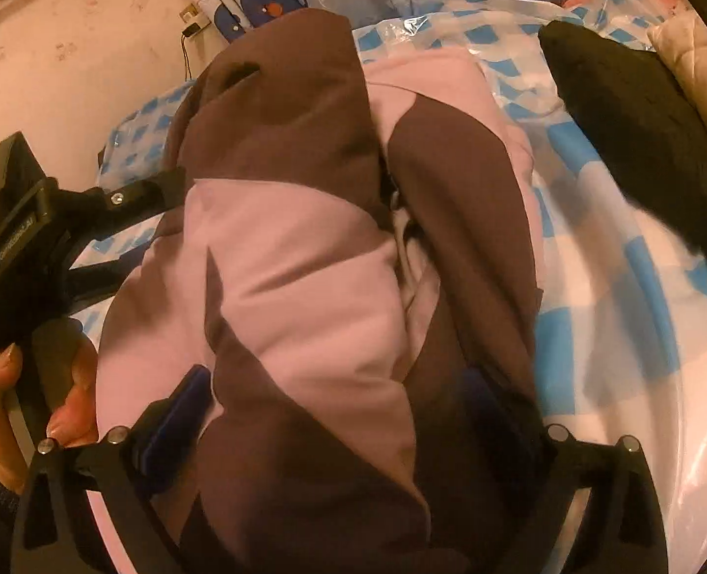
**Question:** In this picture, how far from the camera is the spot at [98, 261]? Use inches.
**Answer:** About 22.0 in

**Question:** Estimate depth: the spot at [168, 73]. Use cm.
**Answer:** About 86.3 cm

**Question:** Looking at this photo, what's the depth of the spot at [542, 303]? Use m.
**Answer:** About 0.143 m

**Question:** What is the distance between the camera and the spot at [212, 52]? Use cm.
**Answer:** About 84.7 cm

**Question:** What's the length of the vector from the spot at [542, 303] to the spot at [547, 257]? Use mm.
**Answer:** About 36 mm

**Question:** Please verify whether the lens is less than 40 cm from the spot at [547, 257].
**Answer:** Yes

